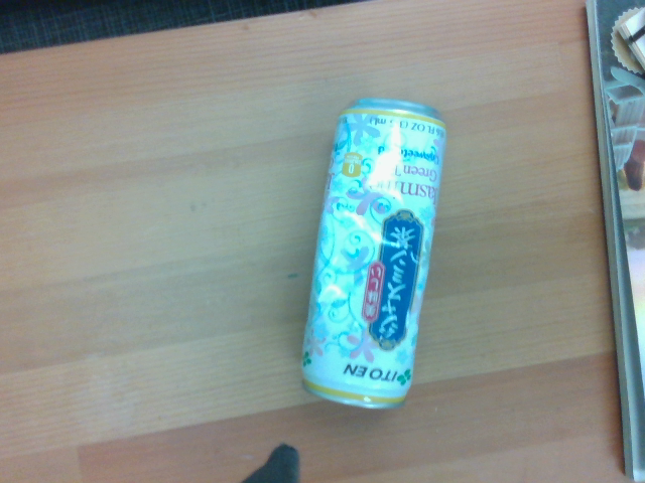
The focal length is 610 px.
I'd like to know the distance between the magazines seen at (626, 242) and the spot at pixel (406, 227). No need to be exact.
0.13 m

Depth estimate for the magazines seen at (626, 242), please. No need to be exact.
0.33 m

is the camera less than 0.6 m away from the spot at pixel (406, 227)
Answer yes or no.
Yes

camera to the spot at pixel (63, 358) distance pls
No need to be exact.
0.33 m

Compute the depth of the spot at pixel (80, 46) in camera coordinates. No need to be exact.
0.33 m

How far away does the spot at pixel (210, 464) sit from the point where this was shot? No need to be exact.
0.33 m

quick q: the spot at pixel (204, 271) under 0.58 m from the cam? Answer yes or no.
Yes

